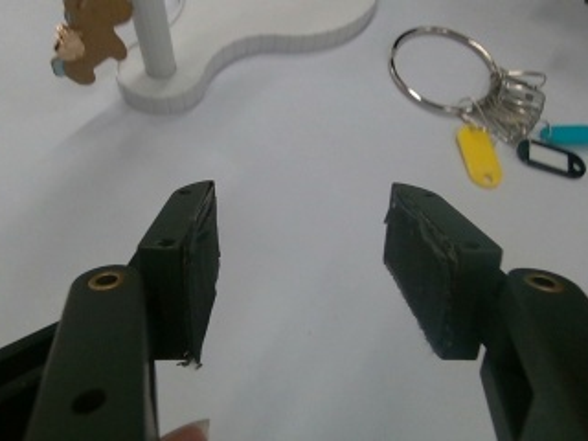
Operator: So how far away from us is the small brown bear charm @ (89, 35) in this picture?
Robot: Around 20.7 centimetres
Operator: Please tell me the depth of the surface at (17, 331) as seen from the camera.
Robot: Around 18.8 centimetres
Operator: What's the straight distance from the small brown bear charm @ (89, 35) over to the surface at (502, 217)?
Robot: Around 26.2 centimetres
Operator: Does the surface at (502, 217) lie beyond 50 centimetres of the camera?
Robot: No
